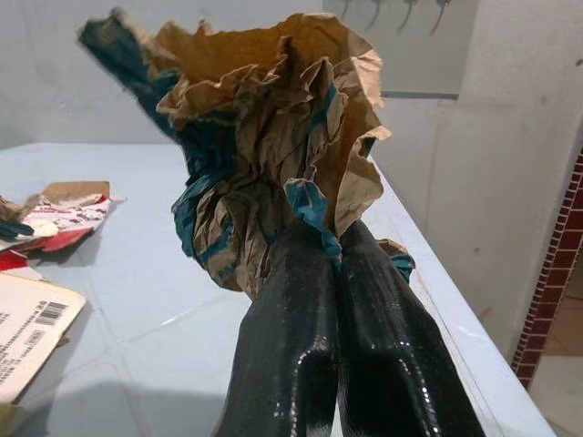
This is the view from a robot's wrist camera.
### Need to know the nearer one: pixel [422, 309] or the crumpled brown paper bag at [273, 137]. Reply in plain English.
Pixel [422, 309], it seems.

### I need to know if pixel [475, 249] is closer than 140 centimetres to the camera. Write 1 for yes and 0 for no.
1

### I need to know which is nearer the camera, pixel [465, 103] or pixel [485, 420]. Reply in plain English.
pixel [485, 420]

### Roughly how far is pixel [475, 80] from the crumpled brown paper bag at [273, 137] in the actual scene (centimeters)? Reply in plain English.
The distance is about 79.4 centimetres.

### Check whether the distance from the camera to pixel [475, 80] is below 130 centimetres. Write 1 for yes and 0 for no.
1

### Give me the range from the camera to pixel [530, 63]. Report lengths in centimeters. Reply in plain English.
Looks like 74.6 centimetres.

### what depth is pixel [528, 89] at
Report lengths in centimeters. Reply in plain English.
76.5 centimetres, roughly.

